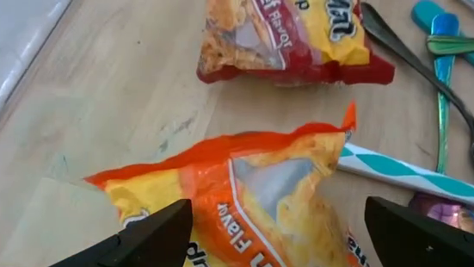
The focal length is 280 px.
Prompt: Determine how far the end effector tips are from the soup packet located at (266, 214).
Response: About 0.5 inches

